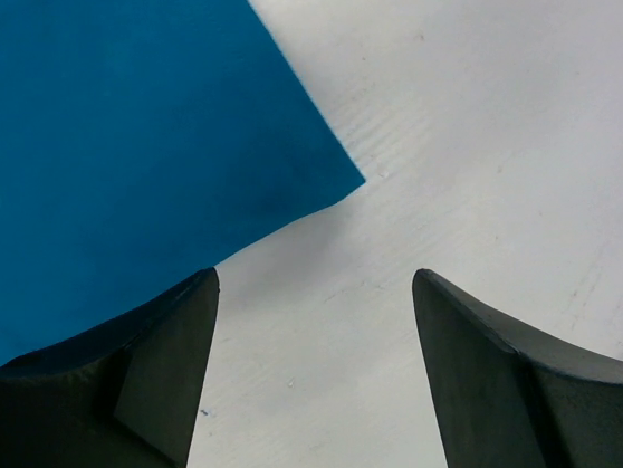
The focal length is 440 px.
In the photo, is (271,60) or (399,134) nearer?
(271,60)

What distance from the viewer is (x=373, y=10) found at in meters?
0.169

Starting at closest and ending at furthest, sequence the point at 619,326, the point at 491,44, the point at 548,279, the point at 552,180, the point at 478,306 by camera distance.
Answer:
the point at 478,306 < the point at 491,44 < the point at 552,180 < the point at 548,279 < the point at 619,326

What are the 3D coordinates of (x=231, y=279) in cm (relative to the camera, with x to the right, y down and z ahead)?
(-3.5, 2.0, 19.3)

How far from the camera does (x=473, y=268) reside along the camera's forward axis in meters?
0.218

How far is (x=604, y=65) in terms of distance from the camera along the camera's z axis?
197 millimetres

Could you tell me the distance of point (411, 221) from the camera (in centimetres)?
20.2

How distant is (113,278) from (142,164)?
0.049m

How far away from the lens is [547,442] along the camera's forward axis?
0.064 metres

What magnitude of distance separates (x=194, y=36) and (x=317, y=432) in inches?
7.76

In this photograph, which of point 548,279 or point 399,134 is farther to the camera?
point 548,279

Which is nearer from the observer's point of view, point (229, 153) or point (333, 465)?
point (229, 153)

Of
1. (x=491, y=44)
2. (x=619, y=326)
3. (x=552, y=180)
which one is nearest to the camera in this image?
(x=491, y=44)

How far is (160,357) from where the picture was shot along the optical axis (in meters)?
0.097

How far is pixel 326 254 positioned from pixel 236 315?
49mm

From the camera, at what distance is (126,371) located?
8.1cm

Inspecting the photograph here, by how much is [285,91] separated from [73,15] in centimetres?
7.7

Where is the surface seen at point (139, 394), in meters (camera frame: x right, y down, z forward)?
(-0.034, 0.031, 0.086)

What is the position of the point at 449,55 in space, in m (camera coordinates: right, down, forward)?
(0.057, -0.074, 0.180)

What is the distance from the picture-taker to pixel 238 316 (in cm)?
20.0

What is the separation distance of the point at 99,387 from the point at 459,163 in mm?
171

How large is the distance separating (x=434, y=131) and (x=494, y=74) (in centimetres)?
3.5

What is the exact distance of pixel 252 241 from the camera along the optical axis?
18.8cm
